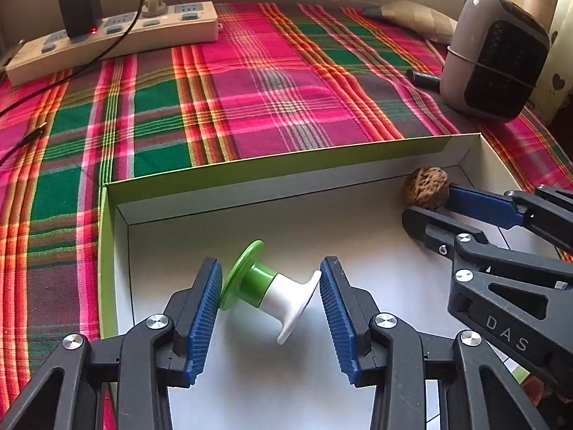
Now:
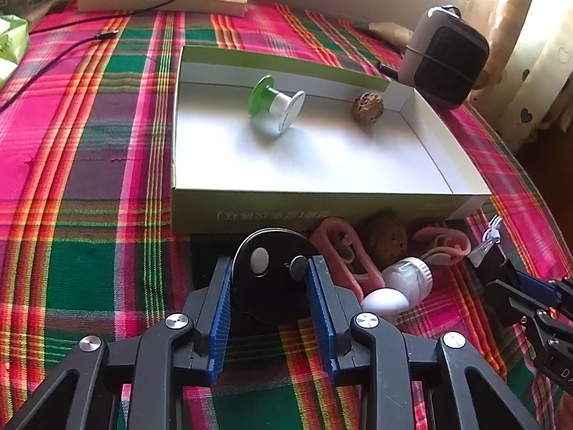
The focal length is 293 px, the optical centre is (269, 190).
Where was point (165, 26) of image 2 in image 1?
[109, 90]
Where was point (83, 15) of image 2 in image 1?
[17, 92]
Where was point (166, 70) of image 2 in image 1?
[107, 200]
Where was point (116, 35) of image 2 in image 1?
[45, 130]
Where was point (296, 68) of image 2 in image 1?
[309, 163]
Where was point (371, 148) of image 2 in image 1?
[432, 266]
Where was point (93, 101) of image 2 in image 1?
[26, 286]
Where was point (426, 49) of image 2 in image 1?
[478, 56]
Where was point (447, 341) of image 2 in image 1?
on the gripper
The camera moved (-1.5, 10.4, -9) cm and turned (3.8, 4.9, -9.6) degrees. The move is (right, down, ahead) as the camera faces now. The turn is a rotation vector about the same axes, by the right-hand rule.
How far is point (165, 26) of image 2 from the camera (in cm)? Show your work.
Match in image 1: (109, 90)
Lens distortion: too large to triangulate
Estimated depth ≈ 30.1 cm
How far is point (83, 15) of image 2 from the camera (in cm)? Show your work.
Match in image 1: (17, 92)
Lens distortion: too large to triangulate
Estimated depth ≈ 29.1 cm
